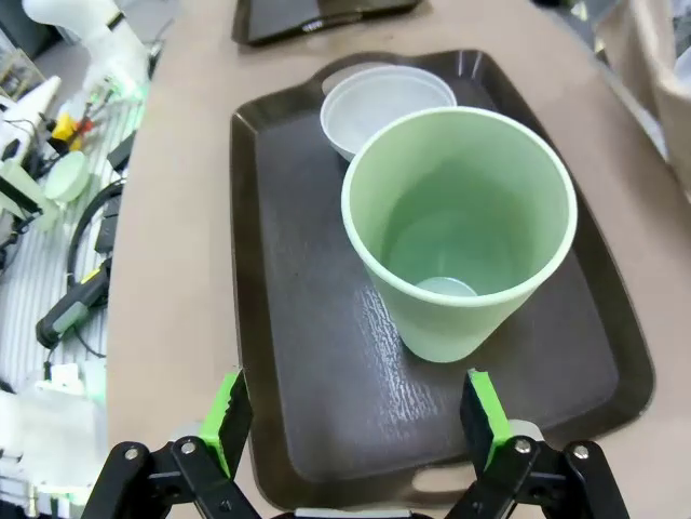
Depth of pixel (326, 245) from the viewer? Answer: 12.6 inches
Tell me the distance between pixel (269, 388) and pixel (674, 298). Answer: 13.5 inches
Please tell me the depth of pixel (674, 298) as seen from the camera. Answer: 9.8 inches
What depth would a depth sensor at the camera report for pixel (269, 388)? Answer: 10.8 inches
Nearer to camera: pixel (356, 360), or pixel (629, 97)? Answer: pixel (356, 360)
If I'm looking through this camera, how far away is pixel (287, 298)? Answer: 12.1 inches
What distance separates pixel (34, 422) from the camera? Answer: 12.7 inches
